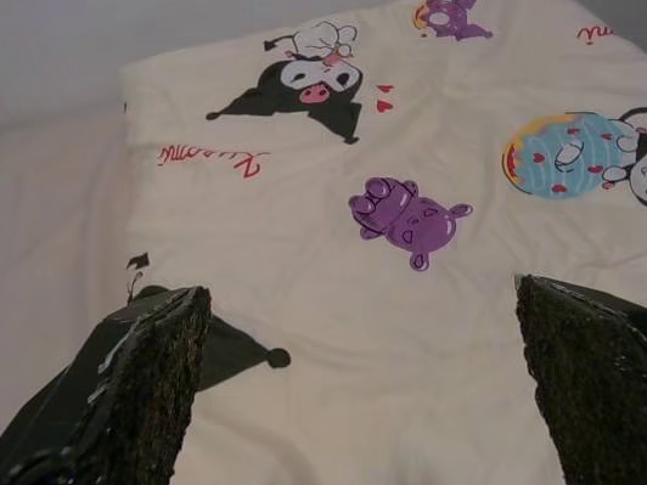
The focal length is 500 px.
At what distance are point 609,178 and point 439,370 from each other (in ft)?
0.90

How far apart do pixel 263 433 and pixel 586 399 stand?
0.31 m

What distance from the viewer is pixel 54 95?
32.99 inches

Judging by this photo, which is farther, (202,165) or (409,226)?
(202,165)

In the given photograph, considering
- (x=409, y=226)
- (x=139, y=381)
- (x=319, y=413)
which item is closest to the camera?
(x=139, y=381)

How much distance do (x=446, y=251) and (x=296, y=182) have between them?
0.591 feet

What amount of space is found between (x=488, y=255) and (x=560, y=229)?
74mm

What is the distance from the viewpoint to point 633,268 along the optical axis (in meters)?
0.42

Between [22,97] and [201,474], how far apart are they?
0.76m

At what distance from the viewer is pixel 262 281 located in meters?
0.45

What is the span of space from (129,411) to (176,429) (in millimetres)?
24

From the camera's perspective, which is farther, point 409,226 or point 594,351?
point 409,226

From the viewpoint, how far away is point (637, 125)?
1.732ft

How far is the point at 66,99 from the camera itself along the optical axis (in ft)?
2.78

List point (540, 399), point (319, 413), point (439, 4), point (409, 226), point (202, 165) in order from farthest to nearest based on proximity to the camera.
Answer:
point (439, 4), point (202, 165), point (409, 226), point (319, 413), point (540, 399)

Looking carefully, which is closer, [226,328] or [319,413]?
[319,413]

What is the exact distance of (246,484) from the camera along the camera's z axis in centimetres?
33.2

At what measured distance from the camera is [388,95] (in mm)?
636

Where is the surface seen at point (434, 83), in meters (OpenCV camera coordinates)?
(0.141, -0.203, 0.645)

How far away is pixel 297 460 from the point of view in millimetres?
340

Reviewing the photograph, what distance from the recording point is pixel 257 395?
0.38 metres

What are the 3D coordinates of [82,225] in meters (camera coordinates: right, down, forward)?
(-0.310, -0.022, 0.638)

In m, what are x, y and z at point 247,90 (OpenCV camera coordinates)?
(-0.105, -0.208, 0.688)
